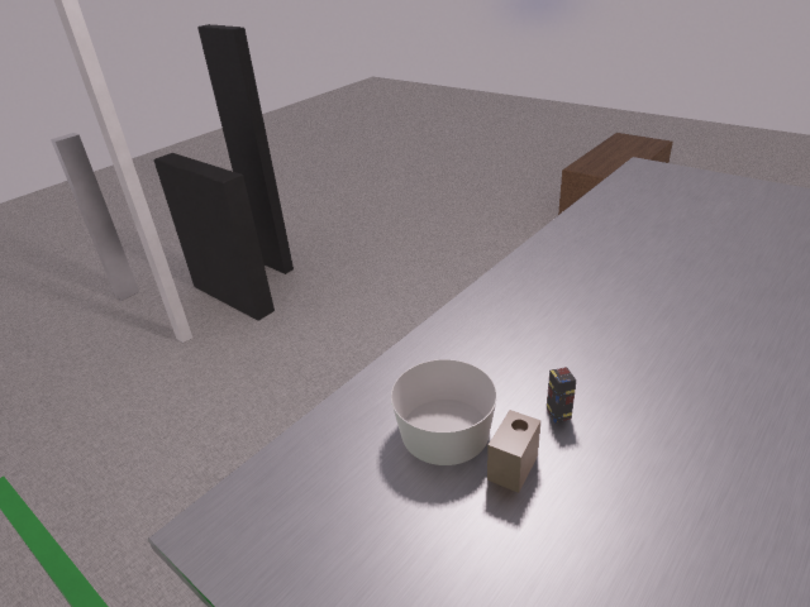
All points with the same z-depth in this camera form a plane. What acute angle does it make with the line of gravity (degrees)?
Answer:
34°
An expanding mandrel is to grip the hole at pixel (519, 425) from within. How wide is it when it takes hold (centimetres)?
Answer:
2.5 centimeters
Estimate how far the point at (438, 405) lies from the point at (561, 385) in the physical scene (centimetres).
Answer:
21.5 centimeters
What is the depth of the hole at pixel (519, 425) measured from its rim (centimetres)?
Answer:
1.3 centimeters
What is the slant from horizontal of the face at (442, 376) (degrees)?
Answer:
83°
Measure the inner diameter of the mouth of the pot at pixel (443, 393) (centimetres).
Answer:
16.3 centimeters
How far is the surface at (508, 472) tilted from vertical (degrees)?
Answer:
0°
